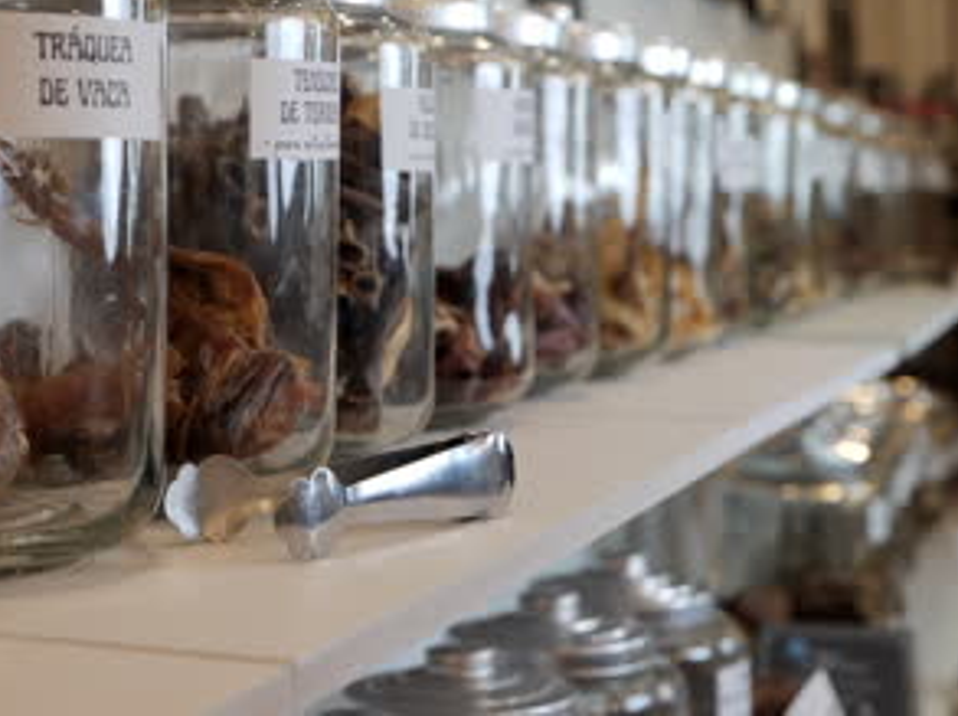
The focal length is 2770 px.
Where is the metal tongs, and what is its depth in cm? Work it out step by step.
Location: (348, 492)
Opposite edges: (165, 511), (511, 475)
Apparent size = √((511 - 165)² + (511 - 475)²) = 348 px
Actual size ≈ 14.7 cm
Depth = focal length · actual size / apparent size = 2770 · 14.7 / 348 = 117.0 cm
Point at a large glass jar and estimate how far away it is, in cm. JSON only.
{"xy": [246, 187], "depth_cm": 121.7}
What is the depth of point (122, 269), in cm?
111.6
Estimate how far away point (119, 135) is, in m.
1.092
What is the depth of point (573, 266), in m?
1.679
